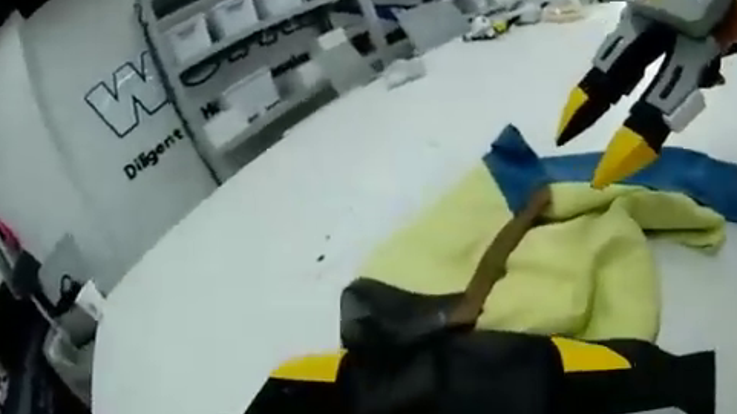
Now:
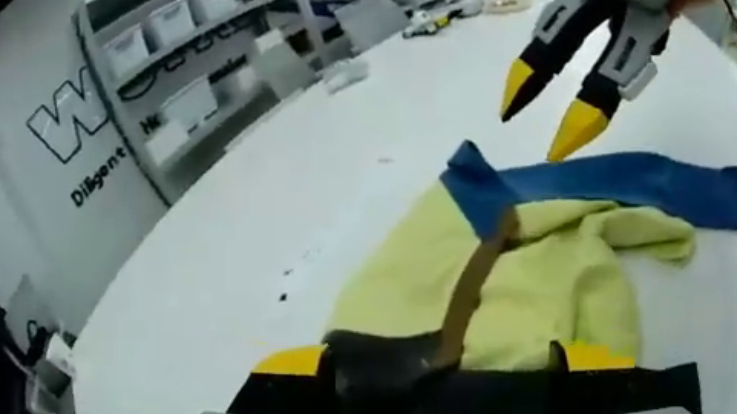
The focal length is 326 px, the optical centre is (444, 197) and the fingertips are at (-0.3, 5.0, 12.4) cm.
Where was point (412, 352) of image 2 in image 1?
[431, 307]
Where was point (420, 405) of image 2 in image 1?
[432, 361]
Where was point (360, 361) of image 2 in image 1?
[379, 308]
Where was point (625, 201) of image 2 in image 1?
[657, 188]
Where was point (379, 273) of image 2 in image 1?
[413, 237]
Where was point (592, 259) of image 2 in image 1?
[618, 231]
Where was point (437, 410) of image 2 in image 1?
[448, 367]
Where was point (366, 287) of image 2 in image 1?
[400, 248]
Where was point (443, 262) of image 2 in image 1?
[475, 232]
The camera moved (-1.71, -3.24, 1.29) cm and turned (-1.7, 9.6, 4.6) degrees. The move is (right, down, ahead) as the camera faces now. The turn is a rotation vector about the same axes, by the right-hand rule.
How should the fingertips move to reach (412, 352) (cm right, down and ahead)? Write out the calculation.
Match in image 1: (431, 307)
Lens distortion: too large to triangulate
Depth ≈ 20.0 cm
Right of the camera ≈ -2.2 cm
Down from the camera ≈ 10.4 cm
Offset = (right, down, depth) - fingertips = (-2.2, 10.4, 20.0) - (-0.3, 5.0, 12.4) = (-1.9, 5.4, 7.6) cm
Would closing now pinch that exact spot? no
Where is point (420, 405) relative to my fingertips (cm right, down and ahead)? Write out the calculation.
Match in image 1: (432, 361)
Lens distortion: too large to triangulate
Depth ≈ 16.6 cm
Right of the camera ≈ -1.4 cm
Down from the camera ≈ 12.4 cm
Offset = (right, down, depth) - fingertips = (-1.4, 12.4, 16.6) - (-0.3, 5.0, 12.4) = (-1.1, 7.4, 4.2) cm
Would closing now pinch that exact spot? no
